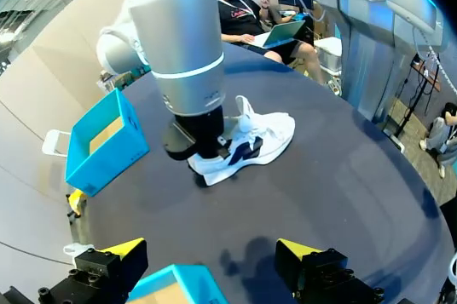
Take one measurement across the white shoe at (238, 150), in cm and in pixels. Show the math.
Physical size ≈ 22.0 cm
Endpoints: (213, 184), (267, 114)
Size in the image = √((267 − 213)² + (184 − 114)²) = 88 px
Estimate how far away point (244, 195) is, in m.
0.420
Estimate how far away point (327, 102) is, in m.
0.470
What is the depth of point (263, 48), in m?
1.022
